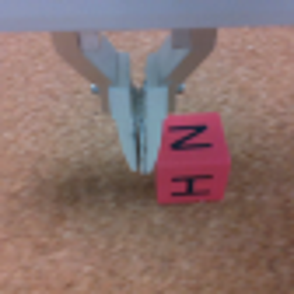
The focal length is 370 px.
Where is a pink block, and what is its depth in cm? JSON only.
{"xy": [194, 166], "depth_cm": 17.0}
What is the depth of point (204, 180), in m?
0.180
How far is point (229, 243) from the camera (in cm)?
18.4
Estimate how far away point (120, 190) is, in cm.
20.7
